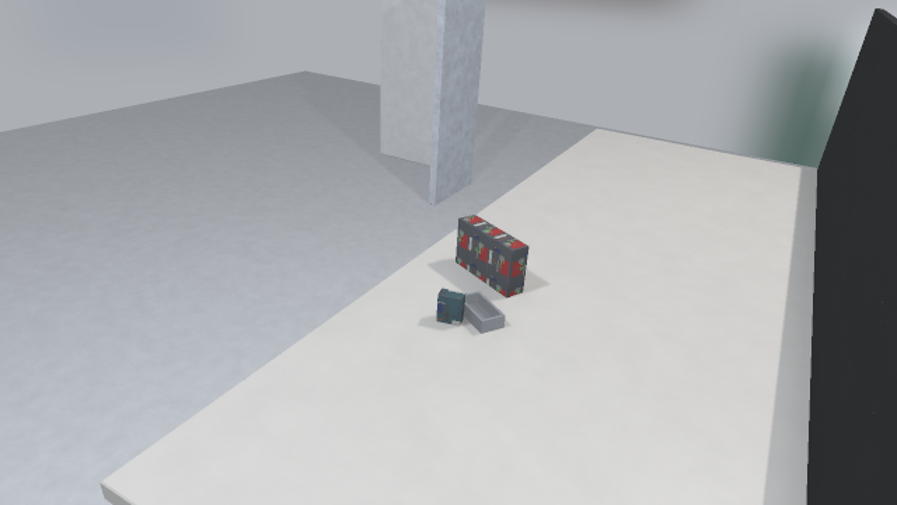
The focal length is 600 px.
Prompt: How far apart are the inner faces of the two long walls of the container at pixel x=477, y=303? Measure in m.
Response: 0.04

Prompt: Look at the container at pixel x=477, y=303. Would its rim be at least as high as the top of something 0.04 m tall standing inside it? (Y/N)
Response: N

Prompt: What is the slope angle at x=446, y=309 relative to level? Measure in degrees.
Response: 90

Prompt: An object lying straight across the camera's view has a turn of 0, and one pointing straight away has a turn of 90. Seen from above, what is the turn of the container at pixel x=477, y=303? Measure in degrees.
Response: 62

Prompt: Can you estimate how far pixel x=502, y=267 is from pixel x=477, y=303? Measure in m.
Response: 0.08

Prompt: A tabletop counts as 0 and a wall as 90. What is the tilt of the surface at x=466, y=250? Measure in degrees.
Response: 90

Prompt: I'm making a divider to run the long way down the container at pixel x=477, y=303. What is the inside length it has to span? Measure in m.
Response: 0.08

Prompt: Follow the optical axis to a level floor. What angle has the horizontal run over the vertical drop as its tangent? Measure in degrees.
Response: 63

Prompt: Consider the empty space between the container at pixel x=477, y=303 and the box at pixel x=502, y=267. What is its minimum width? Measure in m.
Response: 0.05

